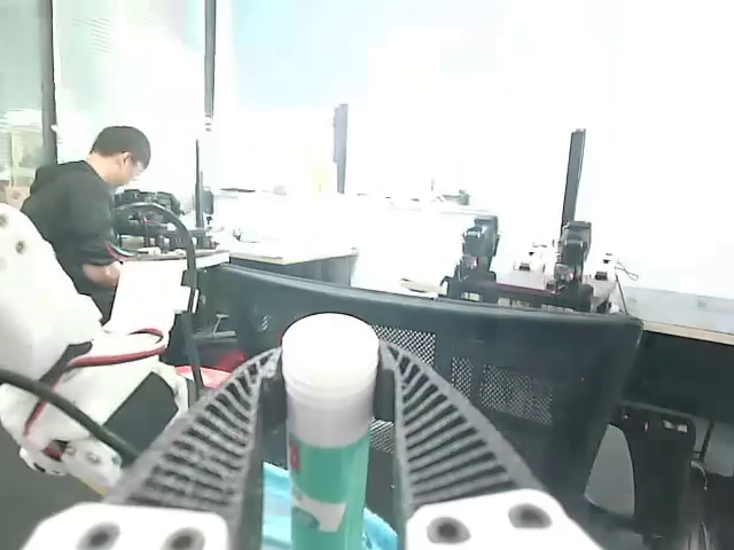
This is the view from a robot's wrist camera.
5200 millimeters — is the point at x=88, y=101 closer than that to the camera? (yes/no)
Yes.
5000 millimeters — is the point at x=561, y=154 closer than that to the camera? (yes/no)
Yes.
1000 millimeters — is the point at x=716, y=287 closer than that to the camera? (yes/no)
No.
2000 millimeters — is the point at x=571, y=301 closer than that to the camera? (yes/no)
Yes.
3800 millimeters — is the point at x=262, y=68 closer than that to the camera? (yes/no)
Yes.
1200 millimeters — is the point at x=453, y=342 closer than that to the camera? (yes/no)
Yes.
